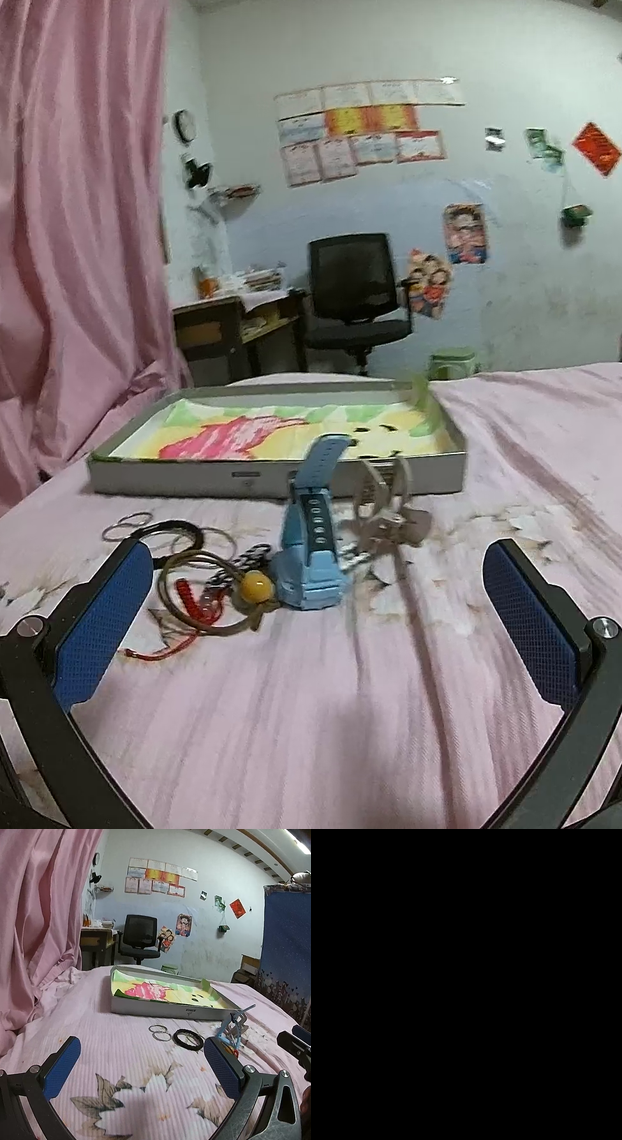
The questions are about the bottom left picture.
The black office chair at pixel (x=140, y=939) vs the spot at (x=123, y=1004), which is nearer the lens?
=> The spot at (x=123, y=1004)
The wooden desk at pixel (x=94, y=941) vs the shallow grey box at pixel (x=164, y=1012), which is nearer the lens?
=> The shallow grey box
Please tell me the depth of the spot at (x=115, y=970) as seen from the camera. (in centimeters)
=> 46.3 cm
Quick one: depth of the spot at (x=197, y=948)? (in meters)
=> 2.367 m
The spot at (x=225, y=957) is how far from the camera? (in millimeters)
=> 2509 mm
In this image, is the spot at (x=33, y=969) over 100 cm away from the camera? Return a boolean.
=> False
